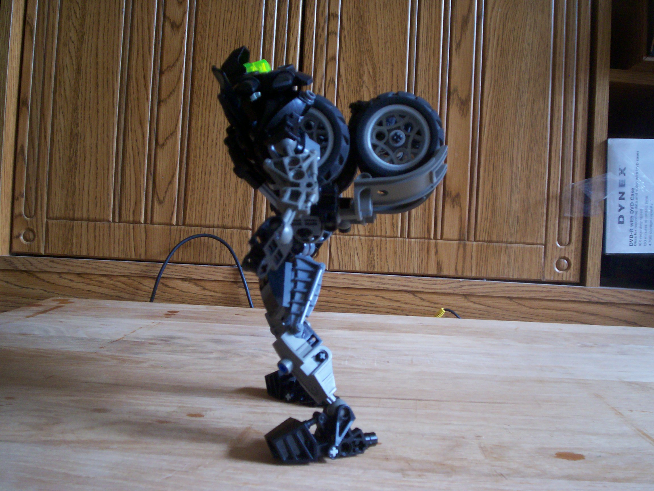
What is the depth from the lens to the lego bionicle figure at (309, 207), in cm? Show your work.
Edges: (243, 46), (304, 464)
Actual size across the line of sight ≈ 24.2 cm
Size in pixels = √((304 - 243)² + (464 - 46)²) = 422 px
Focal length ≈ 680 px
Depth = focal length · actual size / size in pixels = 680 · 24.2 / 422 = 39.0 cm
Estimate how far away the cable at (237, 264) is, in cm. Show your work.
Edges: (149, 301), (252, 301)
Actual size across the line of sight ≈ 13.5 cm
Size in pixels = 252 - 149 = 103 px
Depth = focal length · actual size / size in pixels = 680 · 13.5 / 103 = 89.1 cm
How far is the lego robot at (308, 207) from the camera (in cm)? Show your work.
Edges: (245, 47), (306, 463)
Actual size across the line of sight ≈ 24.1 cm
Size in pixels = √((306 - 245)² + (463 - 47)²) = 420 px
Depth = focal length · actual size / size in pixels = 680 · 24.1 / 420 = 39.0 cm
